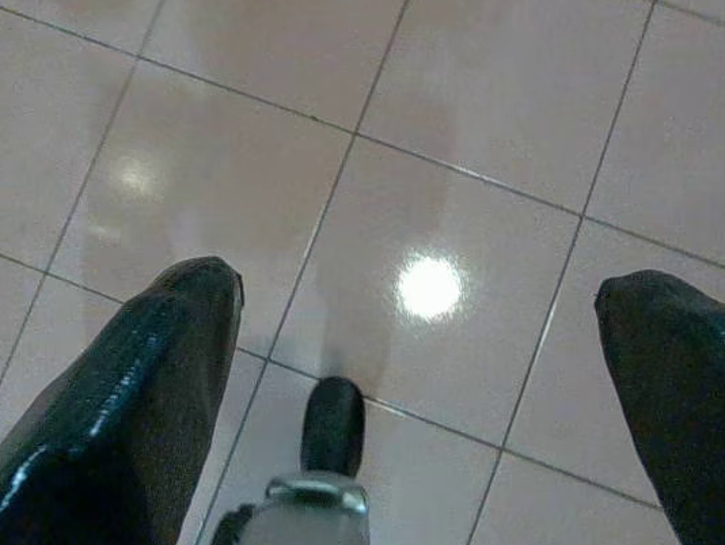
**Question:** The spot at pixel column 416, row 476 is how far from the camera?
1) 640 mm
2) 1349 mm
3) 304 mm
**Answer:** 1) 640 mm

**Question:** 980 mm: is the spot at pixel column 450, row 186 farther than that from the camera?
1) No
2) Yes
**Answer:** 1) No

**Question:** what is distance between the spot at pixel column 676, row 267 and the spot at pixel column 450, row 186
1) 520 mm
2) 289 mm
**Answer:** 2) 289 mm

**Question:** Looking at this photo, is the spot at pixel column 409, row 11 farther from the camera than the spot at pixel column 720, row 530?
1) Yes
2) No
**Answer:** 1) Yes

